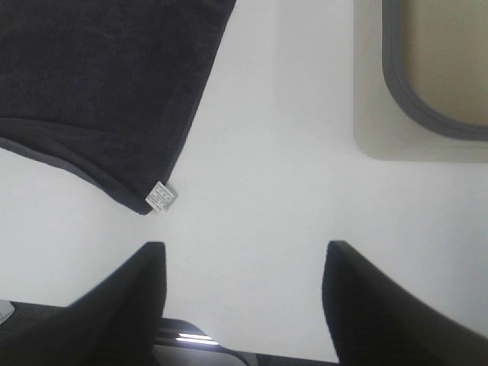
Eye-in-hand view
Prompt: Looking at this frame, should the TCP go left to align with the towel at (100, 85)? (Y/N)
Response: Y

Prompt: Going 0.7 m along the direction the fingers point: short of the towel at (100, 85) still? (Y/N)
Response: N

